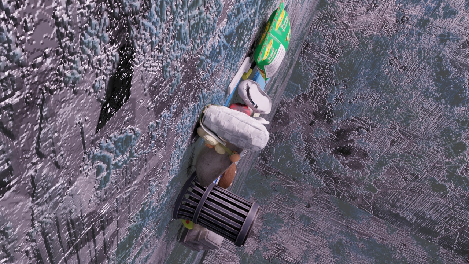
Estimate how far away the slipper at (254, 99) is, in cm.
117.0
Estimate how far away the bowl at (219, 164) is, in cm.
95.1
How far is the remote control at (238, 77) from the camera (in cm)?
98.8
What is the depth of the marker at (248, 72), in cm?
110.5
